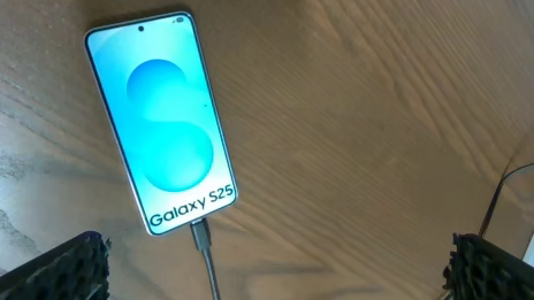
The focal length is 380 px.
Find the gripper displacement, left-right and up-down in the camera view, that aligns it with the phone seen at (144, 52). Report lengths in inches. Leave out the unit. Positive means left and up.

[3.3, 0.3]

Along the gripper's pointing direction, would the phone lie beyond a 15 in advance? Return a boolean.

False

